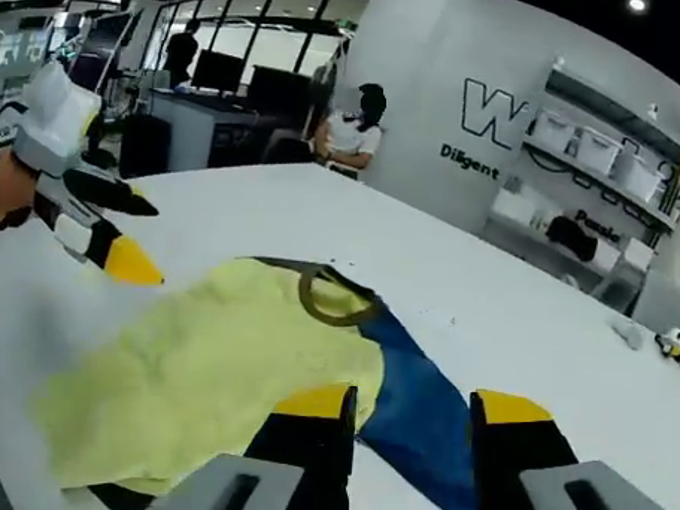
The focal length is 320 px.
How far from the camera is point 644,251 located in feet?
4.581

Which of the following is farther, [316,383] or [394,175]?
[394,175]

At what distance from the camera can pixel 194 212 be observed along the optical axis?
1.811 ft

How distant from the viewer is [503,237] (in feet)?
7.257

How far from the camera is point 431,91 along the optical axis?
2343 mm

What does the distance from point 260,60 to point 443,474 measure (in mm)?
4442

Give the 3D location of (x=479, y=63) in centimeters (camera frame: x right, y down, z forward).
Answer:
(108.9, -161.7, 208.5)

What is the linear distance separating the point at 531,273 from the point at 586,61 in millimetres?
2295

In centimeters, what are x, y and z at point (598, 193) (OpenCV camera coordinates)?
(205.5, -50.3, 187.4)

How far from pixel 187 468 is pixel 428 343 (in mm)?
340

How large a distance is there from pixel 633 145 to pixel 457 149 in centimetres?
157.2

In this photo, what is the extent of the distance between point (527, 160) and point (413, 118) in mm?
1031

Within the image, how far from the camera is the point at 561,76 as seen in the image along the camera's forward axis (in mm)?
1424

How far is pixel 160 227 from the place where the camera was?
0.467m

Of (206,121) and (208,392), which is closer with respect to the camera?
(208,392)

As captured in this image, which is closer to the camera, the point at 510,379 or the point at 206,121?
the point at 510,379

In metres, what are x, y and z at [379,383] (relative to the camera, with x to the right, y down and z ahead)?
(0.036, 0.131, 0.299)

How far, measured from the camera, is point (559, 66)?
1.347 m

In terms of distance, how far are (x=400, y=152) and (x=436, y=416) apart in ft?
8.547

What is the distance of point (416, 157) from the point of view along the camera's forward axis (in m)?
2.572

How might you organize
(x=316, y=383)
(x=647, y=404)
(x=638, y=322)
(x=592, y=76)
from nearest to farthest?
(x=316, y=383)
(x=647, y=404)
(x=638, y=322)
(x=592, y=76)

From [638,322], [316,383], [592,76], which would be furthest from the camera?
[592,76]

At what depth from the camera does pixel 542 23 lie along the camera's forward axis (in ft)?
5.560
